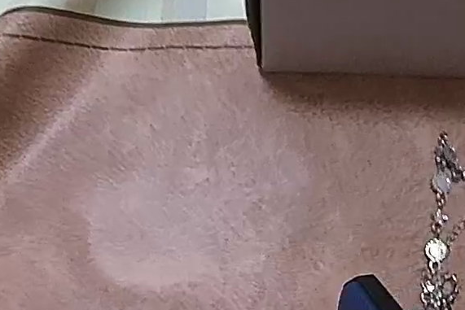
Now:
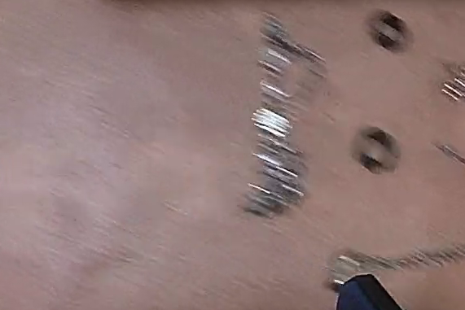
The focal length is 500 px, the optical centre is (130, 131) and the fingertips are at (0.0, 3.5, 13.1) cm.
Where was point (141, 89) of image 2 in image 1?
[309, 203]
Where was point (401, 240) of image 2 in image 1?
out of view
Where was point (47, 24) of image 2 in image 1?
[215, 120]
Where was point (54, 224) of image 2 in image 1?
out of view
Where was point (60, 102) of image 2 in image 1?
[225, 208]
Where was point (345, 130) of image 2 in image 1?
out of view
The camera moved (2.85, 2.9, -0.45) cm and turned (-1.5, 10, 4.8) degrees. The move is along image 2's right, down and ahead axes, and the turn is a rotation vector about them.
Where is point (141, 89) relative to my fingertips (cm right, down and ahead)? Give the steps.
Same point in image 1: (309, 203)
Lens distortion: large, but it has little effect on this depth
Corrected for the turn = (309, 203) rotated by (1.5, -10, -4.8) degrees = (220, 176)
Parallax in y = 176 - 89 = 87 px
Pixels from centre = 176 - 131 = 45 px
Depth = (focal length * move down - pixels from centre * move ahead) / parallax = (500 * 2.9 - 45 * (-0.45)) / 87 = (1450 - (-20.25)) / 87 = 1470.25 / 87 = 16.9 cm
Right of the camera = (x - centre x) * depth / focal length = (141 - 130) * 16.9 / 500 = 0.4 cm
Down from the camera = (y - centre y) * depth / focal length = (89 - 131) * 16.9 / 500 = -1.4 cm
From the fingertips = (right, down, depth) - fingertips = (0.4, -1.4, 16.9) - (0.0, 3.5, 13.1) = (0.4, -4.9, 3.8) cm
If I closed now, would that point be between the fingertips? no
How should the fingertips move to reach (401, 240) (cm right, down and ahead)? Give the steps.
Same point in image 1: out of view, so can't triangulate
Estimated depth ~ 13.7 cm
Right of the camera ~ 8.4 cm
Down from the camera ~ 3.4 cm
From the fingertips = (right, down, depth) - fingertips = (8.4, 3.4, 13.7) - (0.0, 3.5, 13.1) = (8.4, -0.1, 0.6) cm
If I closed now, would that point be between the fingertips? no
